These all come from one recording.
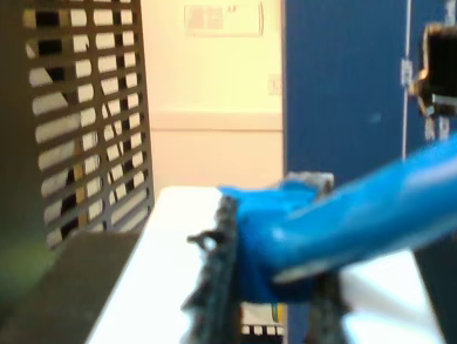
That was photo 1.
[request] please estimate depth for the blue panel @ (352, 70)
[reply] 13.1 cm
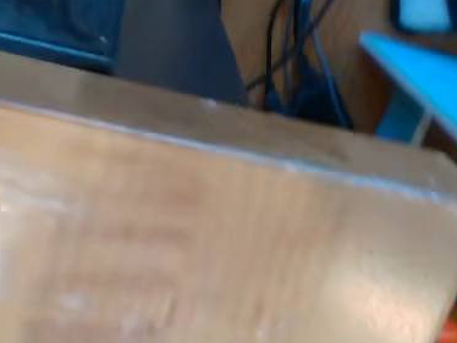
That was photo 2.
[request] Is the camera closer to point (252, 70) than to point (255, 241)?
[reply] no
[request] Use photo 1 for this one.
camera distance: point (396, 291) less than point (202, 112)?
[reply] yes
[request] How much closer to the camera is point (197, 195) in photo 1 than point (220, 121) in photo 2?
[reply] 12.5 cm
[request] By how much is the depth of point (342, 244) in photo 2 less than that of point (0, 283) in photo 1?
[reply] 11.0 cm
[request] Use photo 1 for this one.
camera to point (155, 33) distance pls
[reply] 257.4 cm
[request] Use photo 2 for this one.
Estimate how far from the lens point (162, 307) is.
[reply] 24.1 cm
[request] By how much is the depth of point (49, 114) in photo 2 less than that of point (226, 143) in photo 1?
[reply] 243.4 cm
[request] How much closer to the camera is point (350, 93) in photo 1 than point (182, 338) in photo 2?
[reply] 11.5 cm
